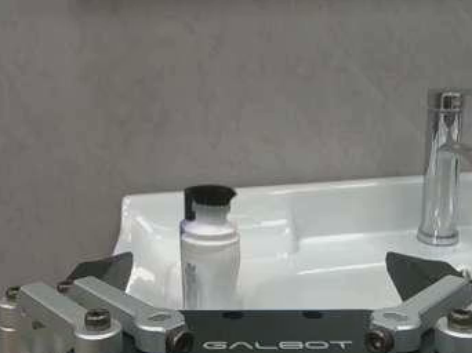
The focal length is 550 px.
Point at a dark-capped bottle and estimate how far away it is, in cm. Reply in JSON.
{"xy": [207, 251], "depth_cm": 36.4}
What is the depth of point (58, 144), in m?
0.71
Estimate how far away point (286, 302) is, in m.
0.60
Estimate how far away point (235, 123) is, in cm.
72.4
